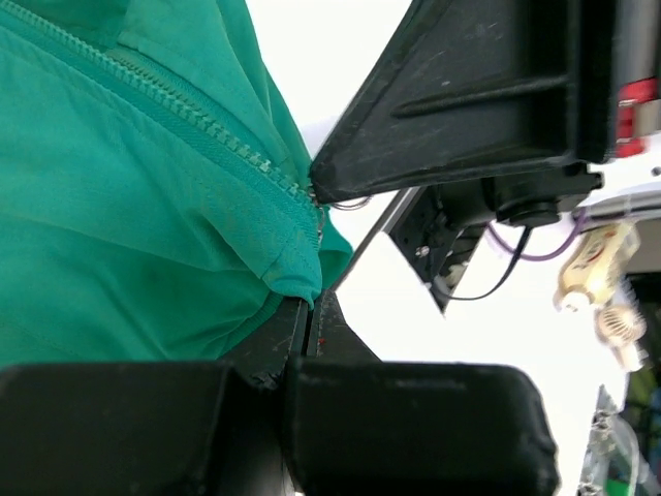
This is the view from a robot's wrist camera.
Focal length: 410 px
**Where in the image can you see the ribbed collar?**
ribbed collar not found

**Need depth of point x=301, y=130 from the camera. In cm, please. Digits only.**
34.9

**Tell me the distance between the camera and point x=595, y=85. In cm, please. Digits only.**
10.8

**Point to the zipper, then give the depth in cm.**
x=207, y=129, 12.6 cm

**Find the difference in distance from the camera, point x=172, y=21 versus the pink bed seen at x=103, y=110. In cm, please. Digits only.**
not visible

